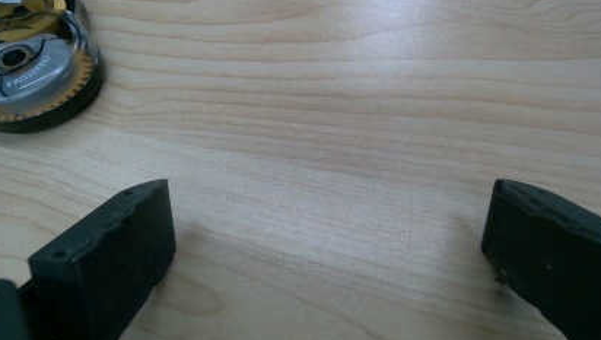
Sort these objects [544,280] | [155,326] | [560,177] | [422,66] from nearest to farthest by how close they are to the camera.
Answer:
[544,280]
[155,326]
[560,177]
[422,66]

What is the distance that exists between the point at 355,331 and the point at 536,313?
0.171ft

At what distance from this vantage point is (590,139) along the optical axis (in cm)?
11.5

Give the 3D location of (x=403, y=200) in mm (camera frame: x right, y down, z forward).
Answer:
(34, 10, 104)

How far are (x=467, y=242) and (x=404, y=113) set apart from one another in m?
0.05

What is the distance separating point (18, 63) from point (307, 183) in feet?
0.35

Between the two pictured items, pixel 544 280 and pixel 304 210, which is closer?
pixel 544 280

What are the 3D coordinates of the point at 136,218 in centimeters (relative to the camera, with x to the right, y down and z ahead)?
(-3.5, 1.0, 6.8)

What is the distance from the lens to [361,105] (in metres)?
0.12

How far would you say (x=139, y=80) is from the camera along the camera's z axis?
12.6cm

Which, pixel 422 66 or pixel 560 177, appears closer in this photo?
pixel 560 177

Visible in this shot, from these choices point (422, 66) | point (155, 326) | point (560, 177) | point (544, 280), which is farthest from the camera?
point (422, 66)

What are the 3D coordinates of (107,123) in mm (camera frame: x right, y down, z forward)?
(-72, -17, 117)

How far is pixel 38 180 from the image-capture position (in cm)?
10.7

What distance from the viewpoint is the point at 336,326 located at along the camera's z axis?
8.8cm

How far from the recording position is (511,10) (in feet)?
0.47

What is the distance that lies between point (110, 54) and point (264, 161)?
0.08 meters

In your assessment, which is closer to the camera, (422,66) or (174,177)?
(174,177)

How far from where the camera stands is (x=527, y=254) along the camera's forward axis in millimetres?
70

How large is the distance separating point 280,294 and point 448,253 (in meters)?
0.05

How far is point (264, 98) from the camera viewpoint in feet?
0.40

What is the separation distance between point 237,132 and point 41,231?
0.07 metres

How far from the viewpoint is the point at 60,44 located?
0.11m
